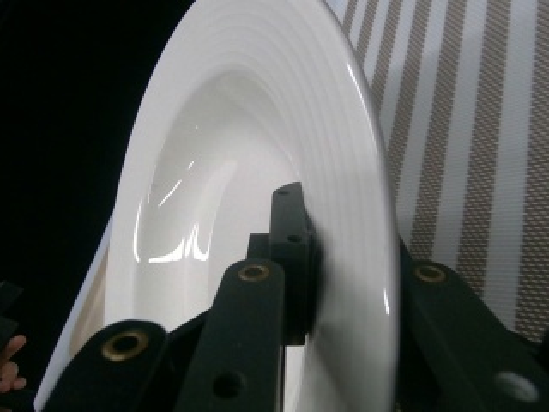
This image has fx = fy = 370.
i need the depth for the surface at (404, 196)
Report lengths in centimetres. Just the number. 17.7
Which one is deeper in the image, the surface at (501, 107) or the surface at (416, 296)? surface at (501, 107)
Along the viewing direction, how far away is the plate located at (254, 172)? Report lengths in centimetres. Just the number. 16.6
